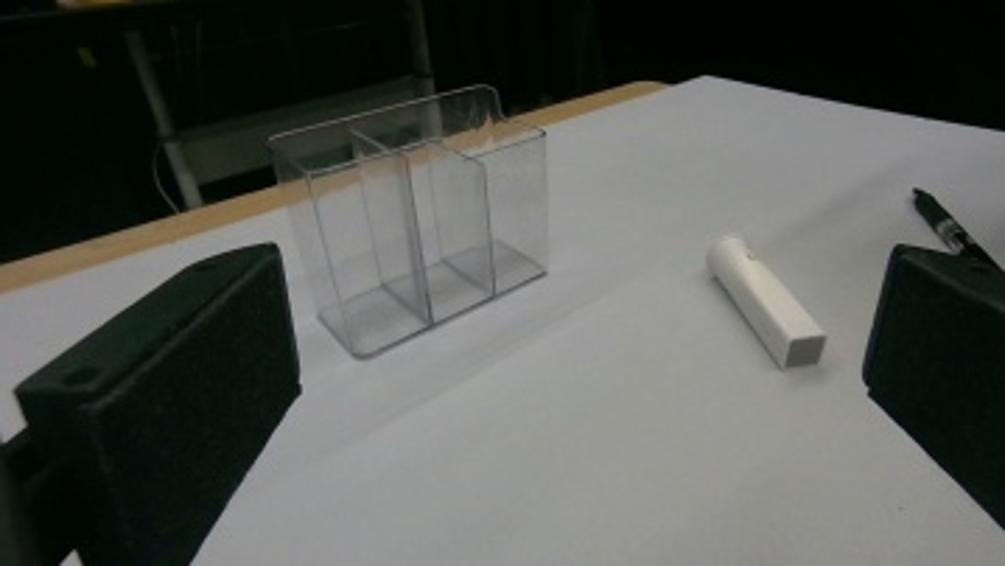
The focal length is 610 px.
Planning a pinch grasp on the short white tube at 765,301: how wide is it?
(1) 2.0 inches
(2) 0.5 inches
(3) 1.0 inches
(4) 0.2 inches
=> 3
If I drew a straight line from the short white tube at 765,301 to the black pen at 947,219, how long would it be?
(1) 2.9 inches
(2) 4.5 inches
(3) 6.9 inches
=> 3
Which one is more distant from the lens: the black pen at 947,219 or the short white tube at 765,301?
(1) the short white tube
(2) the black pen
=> 2
